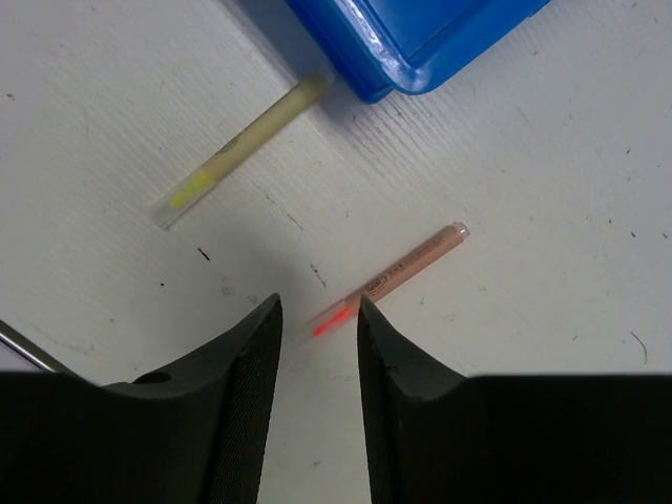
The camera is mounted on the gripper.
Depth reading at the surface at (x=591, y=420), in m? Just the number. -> 0.032
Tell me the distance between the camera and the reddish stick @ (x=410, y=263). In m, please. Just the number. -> 0.238
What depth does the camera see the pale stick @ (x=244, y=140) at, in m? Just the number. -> 0.210
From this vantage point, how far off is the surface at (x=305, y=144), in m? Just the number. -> 0.219
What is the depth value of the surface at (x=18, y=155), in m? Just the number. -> 0.206
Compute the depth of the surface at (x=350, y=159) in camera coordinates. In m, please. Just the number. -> 0.223
